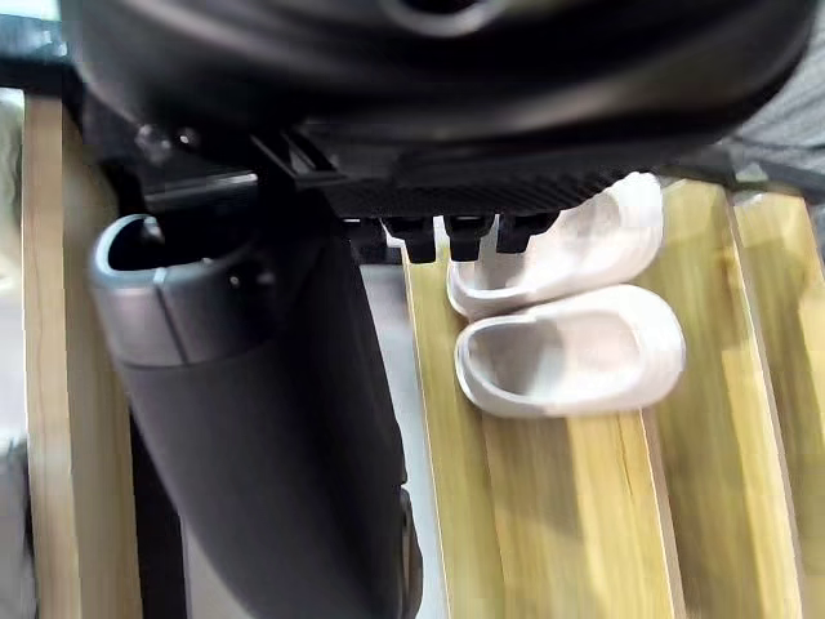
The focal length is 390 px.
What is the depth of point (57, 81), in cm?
14.2
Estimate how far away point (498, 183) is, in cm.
6.4
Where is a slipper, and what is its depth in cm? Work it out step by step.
Pixel: (545, 364)
Edge pixels: (462, 388), (681, 334)
Apparent span = sqrt((681 - 462)**2 + (388 - 334)**2) = 226 px
Actual span ~ 16.2 cm
Depth = focal length * actual span / apparent span = 390 * 16.2 / 226 = 28.0 cm
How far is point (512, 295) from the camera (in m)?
0.299
